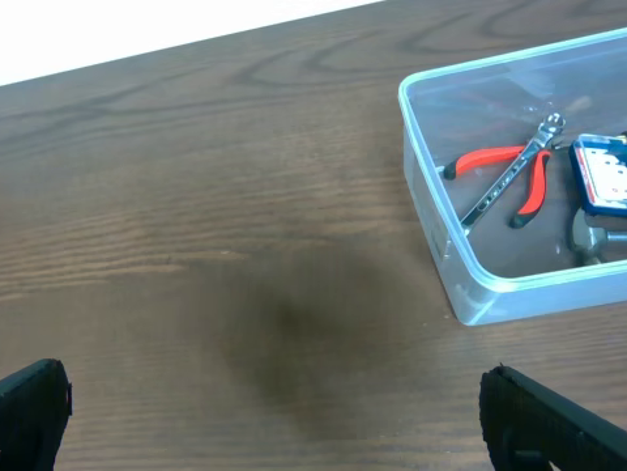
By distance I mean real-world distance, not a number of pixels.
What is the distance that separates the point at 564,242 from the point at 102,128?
491mm

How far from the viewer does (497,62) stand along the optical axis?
332 mm

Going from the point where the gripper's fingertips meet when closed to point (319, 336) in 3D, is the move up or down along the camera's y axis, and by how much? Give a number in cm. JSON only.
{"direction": "down", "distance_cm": 4.6}

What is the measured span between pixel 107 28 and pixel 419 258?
1.578 ft

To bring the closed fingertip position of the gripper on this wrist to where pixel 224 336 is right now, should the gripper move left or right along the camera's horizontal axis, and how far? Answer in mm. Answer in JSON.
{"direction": "left", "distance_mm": 64}

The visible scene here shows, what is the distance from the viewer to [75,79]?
545 mm

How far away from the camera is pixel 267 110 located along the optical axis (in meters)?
0.474

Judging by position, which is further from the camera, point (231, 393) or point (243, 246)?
point (243, 246)

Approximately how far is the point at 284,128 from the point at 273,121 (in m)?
0.018

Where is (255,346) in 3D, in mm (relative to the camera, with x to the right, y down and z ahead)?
(-47, 88, 335)

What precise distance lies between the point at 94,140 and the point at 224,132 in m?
0.159

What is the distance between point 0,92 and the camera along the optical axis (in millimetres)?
548

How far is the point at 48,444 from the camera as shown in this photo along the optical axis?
0.277 feet

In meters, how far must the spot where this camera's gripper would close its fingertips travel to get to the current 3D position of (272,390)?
0.237

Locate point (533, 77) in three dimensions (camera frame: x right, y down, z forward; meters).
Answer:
(0.175, -0.126, 0.354)

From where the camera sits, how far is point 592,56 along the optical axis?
351 mm

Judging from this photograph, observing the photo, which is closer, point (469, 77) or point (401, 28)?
point (469, 77)

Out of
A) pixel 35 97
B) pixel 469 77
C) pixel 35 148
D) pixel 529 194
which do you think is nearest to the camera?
pixel 469 77

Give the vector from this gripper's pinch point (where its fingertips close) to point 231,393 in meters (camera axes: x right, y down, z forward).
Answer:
(-0.053, 0.086, 0.223)

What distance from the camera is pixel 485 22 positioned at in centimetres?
51.6

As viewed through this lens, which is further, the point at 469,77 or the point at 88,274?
the point at 88,274

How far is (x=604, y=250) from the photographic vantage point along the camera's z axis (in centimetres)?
34.7

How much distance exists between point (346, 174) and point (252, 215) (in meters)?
0.099

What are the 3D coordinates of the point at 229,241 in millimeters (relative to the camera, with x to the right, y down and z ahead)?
(-79, 5, 389)

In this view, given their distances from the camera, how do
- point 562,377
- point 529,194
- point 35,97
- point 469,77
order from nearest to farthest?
point 562,377 < point 469,77 < point 529,194 < point 35,97

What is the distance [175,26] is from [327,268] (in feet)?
1.297

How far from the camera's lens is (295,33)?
1.783ft
